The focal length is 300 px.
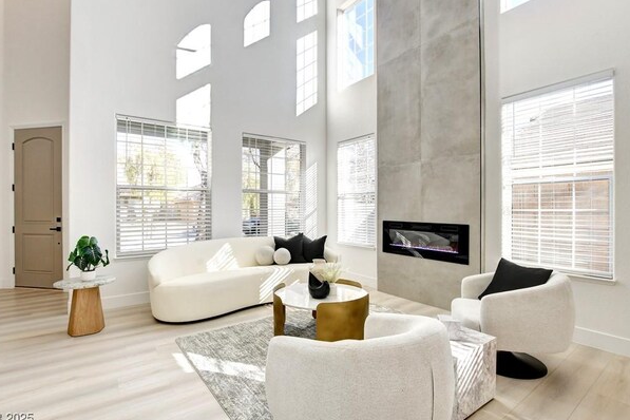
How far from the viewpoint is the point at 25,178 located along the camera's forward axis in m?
4.83

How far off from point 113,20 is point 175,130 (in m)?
1.52

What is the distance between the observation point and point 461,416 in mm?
1863

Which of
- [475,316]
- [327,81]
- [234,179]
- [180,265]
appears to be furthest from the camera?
[327,81]

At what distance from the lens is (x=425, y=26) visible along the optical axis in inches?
162

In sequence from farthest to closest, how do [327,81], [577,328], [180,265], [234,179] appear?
1. [327,81]
2. [234,179]
3. [180,265]
4. [577,328]

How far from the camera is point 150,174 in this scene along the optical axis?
4.21 m

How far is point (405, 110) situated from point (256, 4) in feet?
10.3

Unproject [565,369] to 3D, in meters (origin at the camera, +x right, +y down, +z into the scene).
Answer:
(1.99, 1.27, 2.47)

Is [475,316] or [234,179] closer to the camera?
[475,316]

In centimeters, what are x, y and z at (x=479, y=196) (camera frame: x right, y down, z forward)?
(193, -16, 360)

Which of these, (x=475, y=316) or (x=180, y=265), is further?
(x=180, y=265)

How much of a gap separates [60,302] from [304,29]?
5.94m

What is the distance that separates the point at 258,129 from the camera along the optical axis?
5.13 metres

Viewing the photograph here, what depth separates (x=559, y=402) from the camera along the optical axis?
205 cm

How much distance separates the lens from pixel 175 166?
4411mm

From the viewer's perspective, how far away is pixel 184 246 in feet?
13.6

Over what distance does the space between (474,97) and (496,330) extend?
2.65m

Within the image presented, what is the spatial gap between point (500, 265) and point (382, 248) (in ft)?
6.84

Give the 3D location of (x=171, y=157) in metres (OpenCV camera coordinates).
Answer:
(-2.08, -0.76, 4.38)

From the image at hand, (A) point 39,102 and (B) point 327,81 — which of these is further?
(B) point 327,81

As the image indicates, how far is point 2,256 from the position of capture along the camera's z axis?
4.77m

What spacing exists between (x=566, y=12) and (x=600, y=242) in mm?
2244
